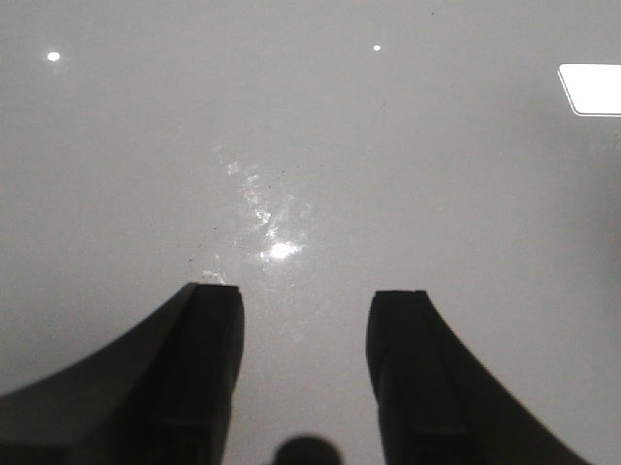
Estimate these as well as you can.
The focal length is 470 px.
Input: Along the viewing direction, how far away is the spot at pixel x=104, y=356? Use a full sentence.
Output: In this image, the depth of the spot at pixel x=104, y=356 is roughly 3.2 inches.
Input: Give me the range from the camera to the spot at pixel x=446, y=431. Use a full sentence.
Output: Looking through the camera, the spot at pixel x=446, y=431 is about 2.8 inches away.
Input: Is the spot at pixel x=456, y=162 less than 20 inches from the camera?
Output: yes
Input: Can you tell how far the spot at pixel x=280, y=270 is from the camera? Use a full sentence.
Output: The spot at pixel x=280, y=270 sits 12.6 inches from the camera.
